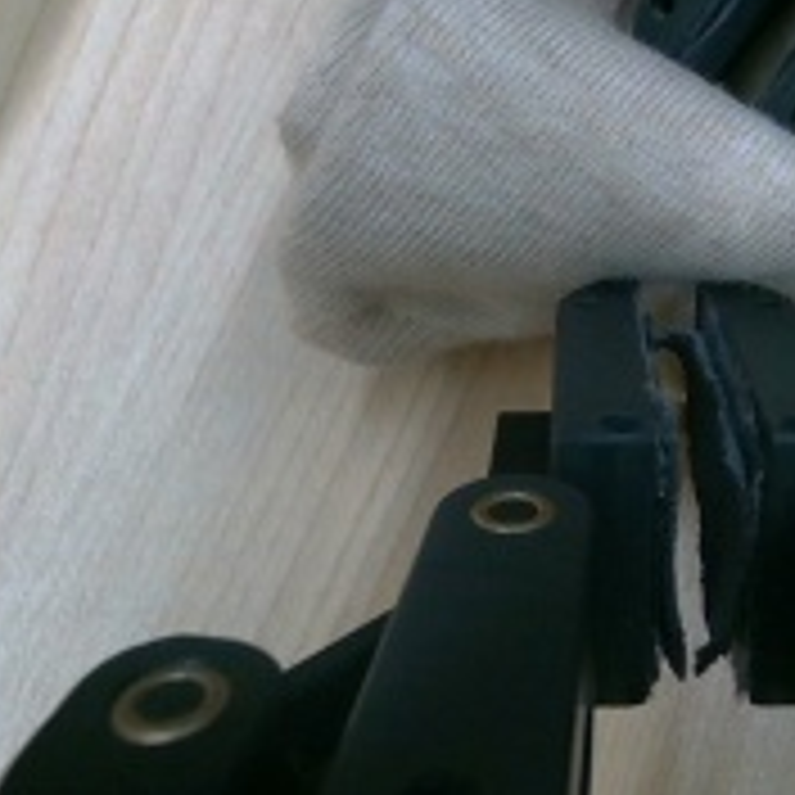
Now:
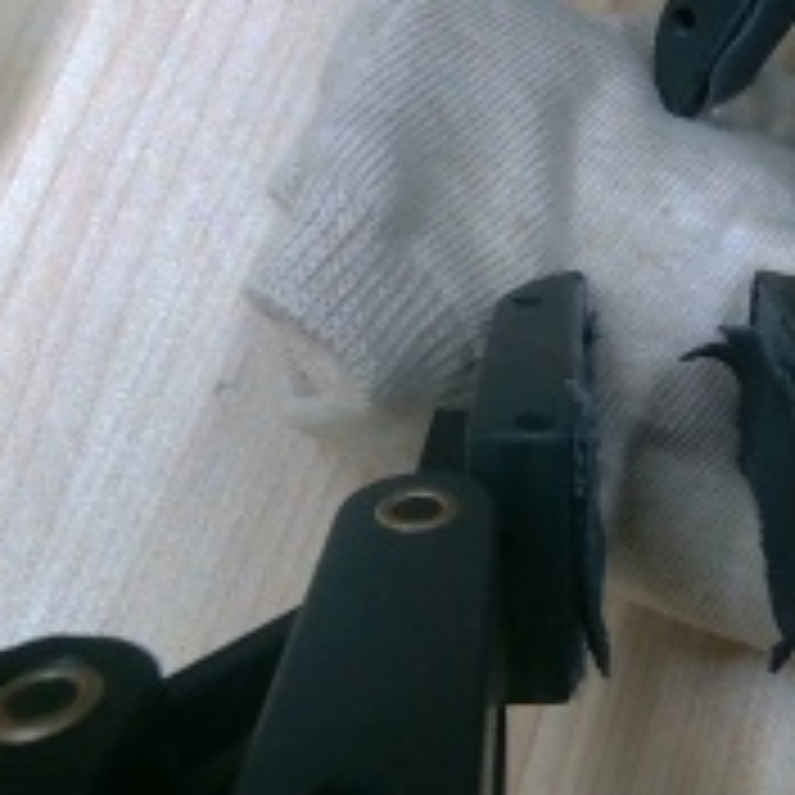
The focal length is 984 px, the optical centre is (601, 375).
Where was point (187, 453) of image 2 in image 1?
[271, 226]
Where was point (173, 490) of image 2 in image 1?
[259, 257]
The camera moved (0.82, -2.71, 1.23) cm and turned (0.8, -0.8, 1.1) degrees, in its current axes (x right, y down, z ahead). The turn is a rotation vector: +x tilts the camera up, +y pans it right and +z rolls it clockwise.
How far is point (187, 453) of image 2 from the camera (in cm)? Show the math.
Same point in image 1: (271, 226)
Lens distortion: small
Without the rotation = (271, 226) rotated by (-0.8, 0.8, -1.1) degrees = (284, 247)
Shift in y = 247 - 453 = -206 px
Pixels from centre = 247 - 375 = -128 px
Depth = (focal length * move down - pixels from centre * move ahead) / shift = (984 * (-2.71) - (-128) * 1.23) / (-206) = (-2666.64 - (-157.44)) / (-206) = -2509.2 / (-206) = 12.2 cm
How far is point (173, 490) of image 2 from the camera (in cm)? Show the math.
Same point in image 1: (259, 257)
Lens distortion: small
Without the rotation = (259, 257) rotated by (-0.8, 0.8, -1.1) degrees = (273, 278)
Shift in y = 278 - 490 = -212 px
Pixels from centre = 278 - 375 = -97 px
Depth = (focal length * move down - pixels from centre * move ahead) / shift = (984 * (-2.71) - (-97) * 1.23) / (-212) = (-2666.64 - (-119.31)) / (-212) = -2547.33 / (-212) = 12.0 cm
